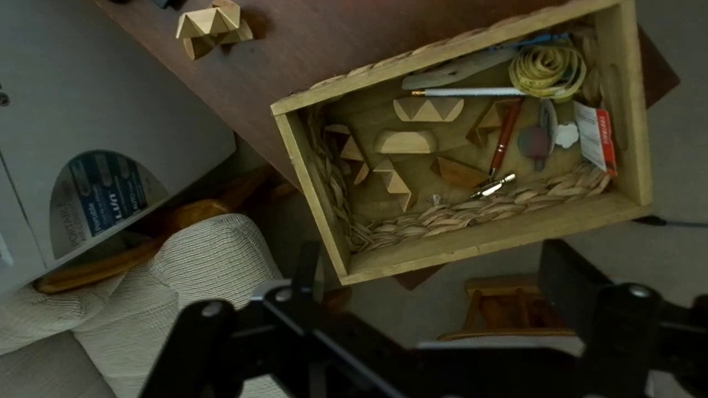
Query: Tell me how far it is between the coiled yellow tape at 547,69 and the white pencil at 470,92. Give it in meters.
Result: 0.076m
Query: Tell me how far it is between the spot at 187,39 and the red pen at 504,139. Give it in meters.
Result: 0.348m
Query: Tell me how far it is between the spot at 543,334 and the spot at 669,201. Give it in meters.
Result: 0.510m
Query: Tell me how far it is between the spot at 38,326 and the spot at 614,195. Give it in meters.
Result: 0.777m
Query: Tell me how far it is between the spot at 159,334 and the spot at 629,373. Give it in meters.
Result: 0.883m
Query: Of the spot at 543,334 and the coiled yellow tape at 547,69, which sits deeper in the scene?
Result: The spot at 543,334
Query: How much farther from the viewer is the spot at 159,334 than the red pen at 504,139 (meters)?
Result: 0.358m
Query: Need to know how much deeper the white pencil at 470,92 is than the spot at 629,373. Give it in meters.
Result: 0.352m
